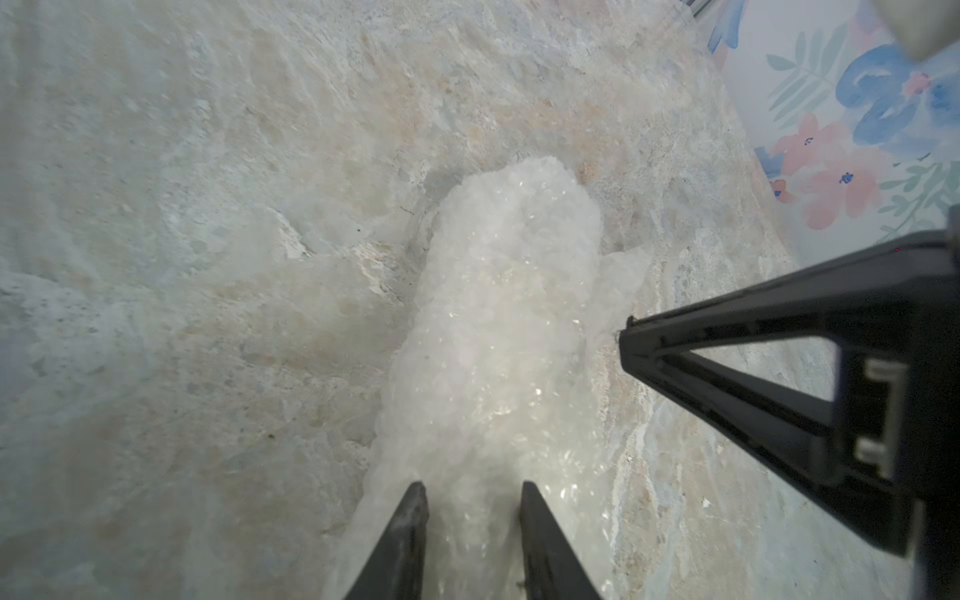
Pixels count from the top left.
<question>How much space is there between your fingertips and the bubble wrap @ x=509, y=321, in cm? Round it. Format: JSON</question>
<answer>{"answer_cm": 5}</answer>
